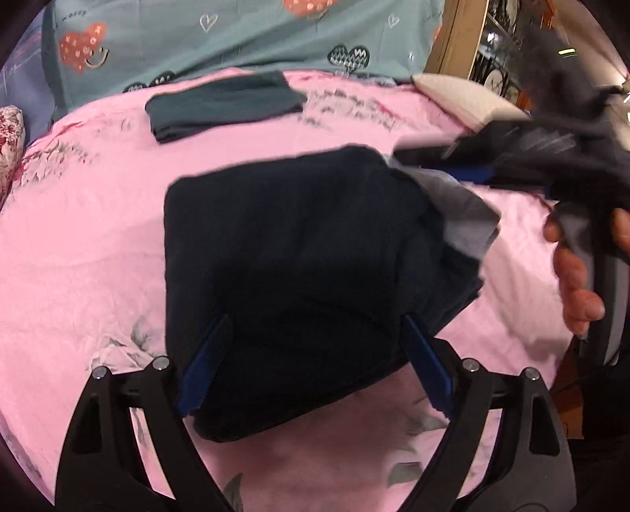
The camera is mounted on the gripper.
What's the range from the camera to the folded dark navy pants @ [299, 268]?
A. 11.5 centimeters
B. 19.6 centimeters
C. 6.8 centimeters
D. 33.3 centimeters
A
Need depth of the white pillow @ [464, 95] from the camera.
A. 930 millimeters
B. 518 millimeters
B
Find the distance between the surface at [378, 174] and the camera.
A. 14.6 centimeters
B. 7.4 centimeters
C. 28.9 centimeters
A
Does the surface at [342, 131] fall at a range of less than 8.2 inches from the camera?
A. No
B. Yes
A
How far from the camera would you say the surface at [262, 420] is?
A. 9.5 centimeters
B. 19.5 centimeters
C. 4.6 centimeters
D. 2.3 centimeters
A
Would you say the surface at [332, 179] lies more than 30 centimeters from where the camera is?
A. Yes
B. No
B
